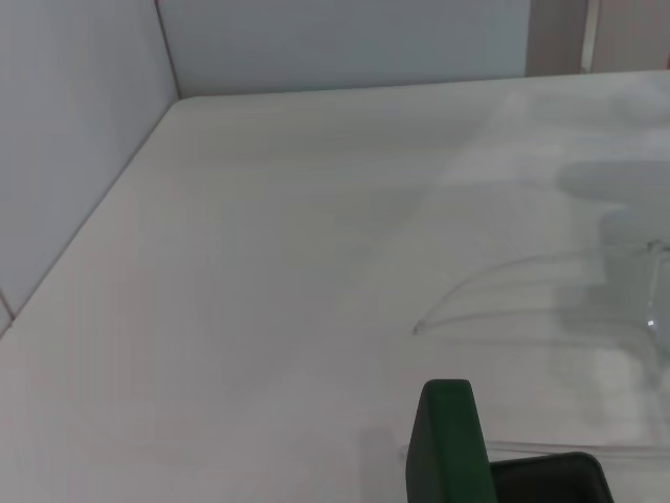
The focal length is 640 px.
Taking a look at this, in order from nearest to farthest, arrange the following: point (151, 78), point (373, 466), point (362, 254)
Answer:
point (373, 466) < point (362, 254) < point (151, 78)

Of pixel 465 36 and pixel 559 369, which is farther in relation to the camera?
pixel 465 36

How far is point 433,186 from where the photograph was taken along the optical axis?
1.757 feet

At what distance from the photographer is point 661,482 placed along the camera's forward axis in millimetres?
300

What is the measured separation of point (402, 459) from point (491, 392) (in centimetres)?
6.6

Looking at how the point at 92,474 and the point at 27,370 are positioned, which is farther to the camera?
the point at 27,370

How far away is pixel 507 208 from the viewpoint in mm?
498

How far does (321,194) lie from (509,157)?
0.168m

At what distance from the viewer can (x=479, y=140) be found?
592mm

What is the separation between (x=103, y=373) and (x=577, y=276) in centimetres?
30.9

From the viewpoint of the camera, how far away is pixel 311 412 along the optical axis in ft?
1.159

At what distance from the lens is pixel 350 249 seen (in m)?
0.473

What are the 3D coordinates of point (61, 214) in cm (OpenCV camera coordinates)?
(-20.9, -3.1, 50.4)

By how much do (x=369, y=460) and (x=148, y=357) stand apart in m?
0.159

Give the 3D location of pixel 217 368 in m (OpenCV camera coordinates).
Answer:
(-0.067, 0.069, 0.387)

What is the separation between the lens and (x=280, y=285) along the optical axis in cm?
44.6

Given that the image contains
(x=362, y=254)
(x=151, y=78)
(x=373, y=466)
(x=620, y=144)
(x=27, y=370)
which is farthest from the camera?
(x=151, y=78)

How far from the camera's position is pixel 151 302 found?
44.6 centimetres

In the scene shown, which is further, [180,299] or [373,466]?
[180,299]

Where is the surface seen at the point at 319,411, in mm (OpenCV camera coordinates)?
(-5, 87, 353)

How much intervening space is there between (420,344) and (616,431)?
114mm

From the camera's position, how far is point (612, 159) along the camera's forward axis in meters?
0.540

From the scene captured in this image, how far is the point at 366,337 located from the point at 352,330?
0.46 inches
